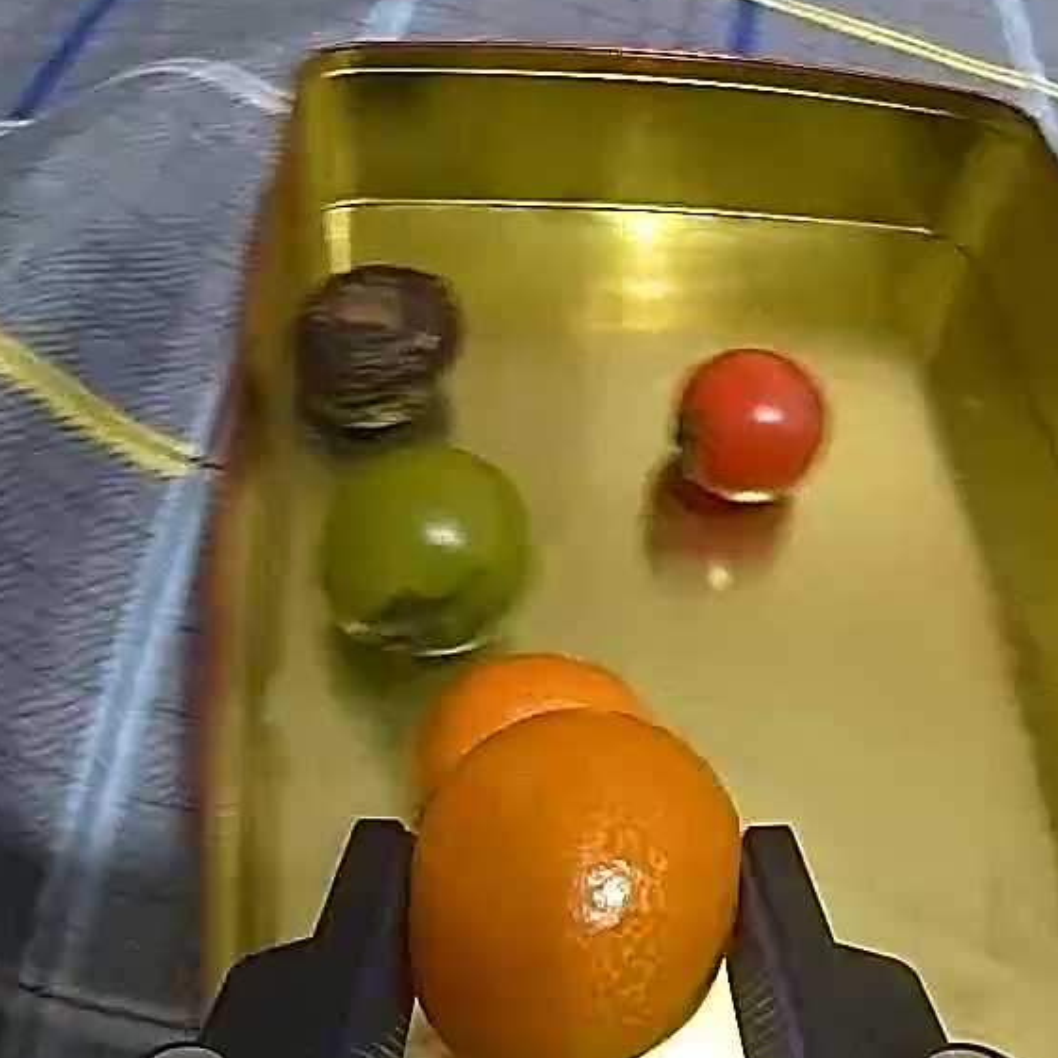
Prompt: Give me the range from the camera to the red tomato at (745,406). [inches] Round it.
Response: It's 9 inches away.

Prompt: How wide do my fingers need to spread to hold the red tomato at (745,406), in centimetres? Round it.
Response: 3 centimetres

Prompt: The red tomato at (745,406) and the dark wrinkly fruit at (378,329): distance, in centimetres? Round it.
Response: It's about 7 centimetres.

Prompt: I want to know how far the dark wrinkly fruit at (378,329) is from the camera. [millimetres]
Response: Close to 222 millimetres.

